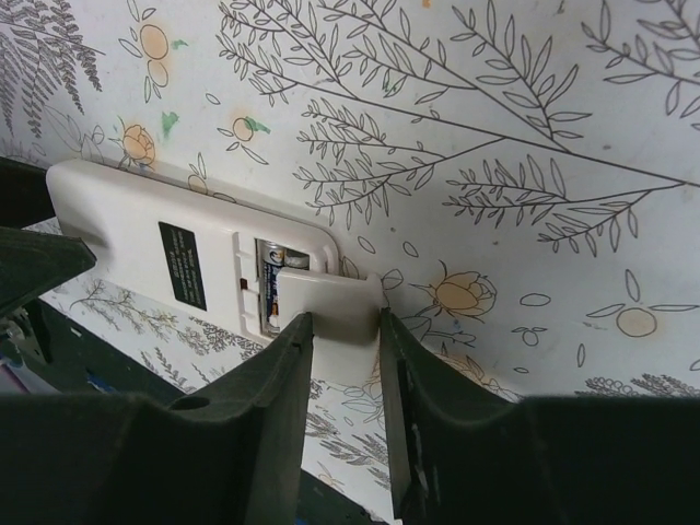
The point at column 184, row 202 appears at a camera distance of 15.5 centimeters.
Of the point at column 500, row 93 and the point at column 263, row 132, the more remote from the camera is the point at column 263, row 132.
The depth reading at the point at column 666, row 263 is 10.3 centimeters.
